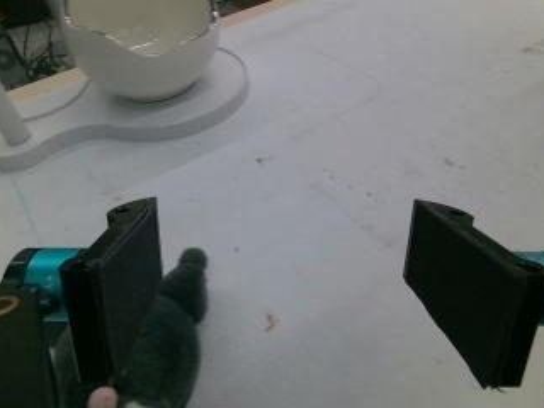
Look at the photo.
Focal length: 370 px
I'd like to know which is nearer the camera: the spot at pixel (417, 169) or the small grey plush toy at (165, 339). The small grey plush toy at (165, 339).
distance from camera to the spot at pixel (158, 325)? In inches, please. 6.0 inches.
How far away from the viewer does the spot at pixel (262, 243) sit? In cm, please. 23.7 centimeters.
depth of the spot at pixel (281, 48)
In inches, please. 17.4 inches.
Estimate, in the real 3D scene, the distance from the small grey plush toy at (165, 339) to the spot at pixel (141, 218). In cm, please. 8.2 centimeters.
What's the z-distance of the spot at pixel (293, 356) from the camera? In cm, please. 18.7 centimeters.
